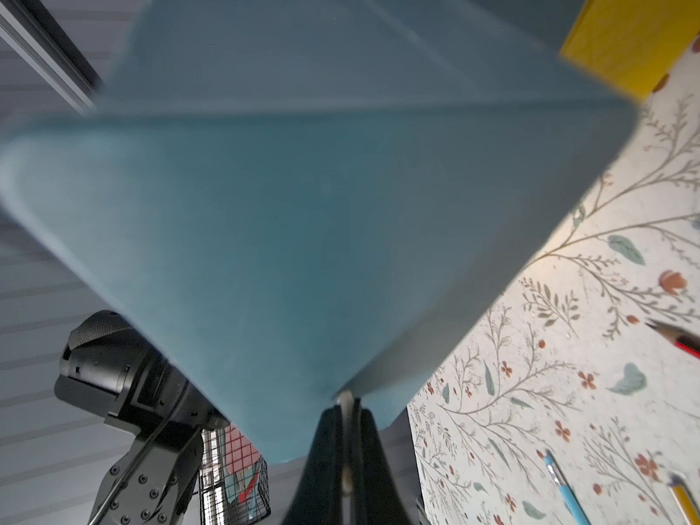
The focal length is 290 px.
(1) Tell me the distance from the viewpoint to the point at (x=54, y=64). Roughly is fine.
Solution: 358 millimetres
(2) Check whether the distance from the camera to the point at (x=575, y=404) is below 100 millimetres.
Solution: no
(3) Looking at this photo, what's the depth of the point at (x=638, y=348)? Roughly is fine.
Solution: 178 millimetres
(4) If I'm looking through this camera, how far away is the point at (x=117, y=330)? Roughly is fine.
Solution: 244 millimetres
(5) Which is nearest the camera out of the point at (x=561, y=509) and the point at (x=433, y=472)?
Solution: the point at (x=561, y=509)
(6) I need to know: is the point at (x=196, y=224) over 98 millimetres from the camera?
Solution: no
